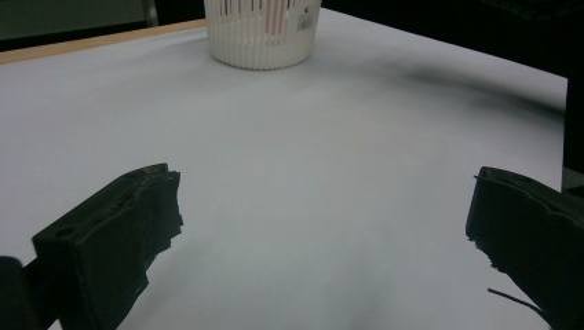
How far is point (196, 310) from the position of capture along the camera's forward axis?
14.5 centimetres

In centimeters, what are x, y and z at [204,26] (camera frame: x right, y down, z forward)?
(-14.4, -22.8, 48.8)

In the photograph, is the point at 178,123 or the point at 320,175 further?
the point at 178,123

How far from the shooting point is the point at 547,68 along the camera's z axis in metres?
0.52

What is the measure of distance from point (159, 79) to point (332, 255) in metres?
0.27

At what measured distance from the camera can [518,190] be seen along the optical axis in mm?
73

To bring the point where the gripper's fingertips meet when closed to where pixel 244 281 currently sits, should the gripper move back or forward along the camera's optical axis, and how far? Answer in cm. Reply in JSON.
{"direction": "forward", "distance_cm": 4.6}

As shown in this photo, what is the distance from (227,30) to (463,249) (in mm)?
318

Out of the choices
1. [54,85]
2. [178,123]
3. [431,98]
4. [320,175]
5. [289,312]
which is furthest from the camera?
[431,98]

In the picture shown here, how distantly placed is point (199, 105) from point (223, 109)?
25 mm

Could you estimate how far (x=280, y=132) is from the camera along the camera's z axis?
0.893ft

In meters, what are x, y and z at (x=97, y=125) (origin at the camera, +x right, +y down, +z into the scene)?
(-0.165, -0.034, 0.251)

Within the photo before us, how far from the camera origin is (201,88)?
1.053 feet

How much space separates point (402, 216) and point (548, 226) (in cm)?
14.5

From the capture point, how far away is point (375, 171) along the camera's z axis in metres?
0.24

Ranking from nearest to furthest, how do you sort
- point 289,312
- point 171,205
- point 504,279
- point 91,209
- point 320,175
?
point 91,209 → point 171,205 → point 289,312 → point 504,279 → point 320,175

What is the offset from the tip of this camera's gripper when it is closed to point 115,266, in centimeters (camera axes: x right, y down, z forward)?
(-4.8, 1.4, -5.0)

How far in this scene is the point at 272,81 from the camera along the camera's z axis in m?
0.35

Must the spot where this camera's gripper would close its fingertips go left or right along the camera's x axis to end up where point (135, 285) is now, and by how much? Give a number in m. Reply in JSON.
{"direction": "left", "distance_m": 0.047}

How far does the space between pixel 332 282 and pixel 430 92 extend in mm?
304

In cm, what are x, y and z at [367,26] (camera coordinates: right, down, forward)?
(14.7, -27.3, 58.6)

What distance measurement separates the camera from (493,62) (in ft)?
1.65

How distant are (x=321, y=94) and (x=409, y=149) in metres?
0.12

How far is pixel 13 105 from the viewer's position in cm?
26.2

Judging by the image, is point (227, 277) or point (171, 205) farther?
point (227, 277)

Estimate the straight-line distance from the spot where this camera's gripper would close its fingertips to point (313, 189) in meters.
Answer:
0.11

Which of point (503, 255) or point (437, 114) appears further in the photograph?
point (437, 114)
